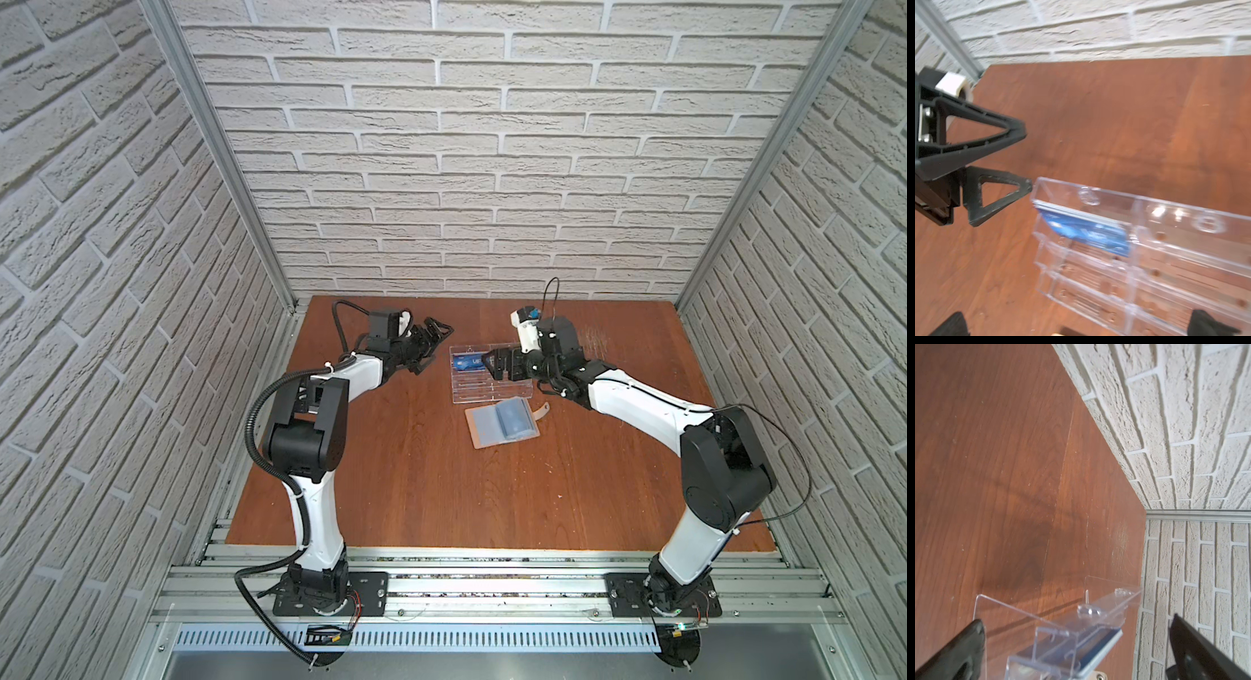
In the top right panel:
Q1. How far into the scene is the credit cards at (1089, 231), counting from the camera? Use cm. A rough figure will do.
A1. 22cm.

